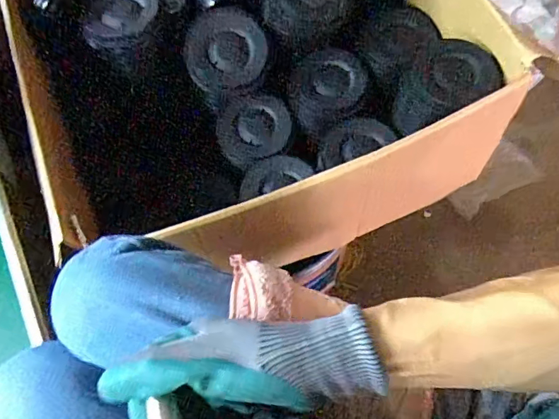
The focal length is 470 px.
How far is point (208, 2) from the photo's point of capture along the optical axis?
0.753 metres

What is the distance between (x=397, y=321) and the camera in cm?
29.0

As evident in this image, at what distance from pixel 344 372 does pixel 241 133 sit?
51.7 cm

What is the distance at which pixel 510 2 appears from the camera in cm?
159.0

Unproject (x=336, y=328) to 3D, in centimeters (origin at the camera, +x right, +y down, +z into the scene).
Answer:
(3.5, 7.3, 28.5)

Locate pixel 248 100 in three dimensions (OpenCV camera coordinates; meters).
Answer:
(-0.047, -0.165, 0.729)

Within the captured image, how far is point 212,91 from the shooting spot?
0.722 metres

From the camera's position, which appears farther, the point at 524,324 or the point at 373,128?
the point at 373,128

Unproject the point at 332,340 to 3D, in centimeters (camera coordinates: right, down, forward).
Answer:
(3.2, 7.9, 28.0)

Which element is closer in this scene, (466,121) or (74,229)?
(74,229)

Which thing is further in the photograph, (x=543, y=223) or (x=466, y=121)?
(x=543, y=223)

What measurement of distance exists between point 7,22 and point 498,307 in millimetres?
664

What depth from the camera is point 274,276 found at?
1.248 feet

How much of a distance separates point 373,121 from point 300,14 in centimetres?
19.4

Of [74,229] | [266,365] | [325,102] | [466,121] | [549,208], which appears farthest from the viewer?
[549,208]

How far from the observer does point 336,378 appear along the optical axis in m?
0.282

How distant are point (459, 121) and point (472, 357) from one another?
36.8 centimetres

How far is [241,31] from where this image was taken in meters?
0.704

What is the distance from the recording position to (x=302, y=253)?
0.706 meters

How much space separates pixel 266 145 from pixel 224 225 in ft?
0.794

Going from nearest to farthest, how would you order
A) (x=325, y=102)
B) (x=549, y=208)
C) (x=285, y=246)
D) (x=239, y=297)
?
1. (x=239, y=297)
2. (x=285, y=246)
3. (x=325, y=102)
4. (x=549, y=208)

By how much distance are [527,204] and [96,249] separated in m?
1.448

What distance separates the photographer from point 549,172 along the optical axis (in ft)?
4.870
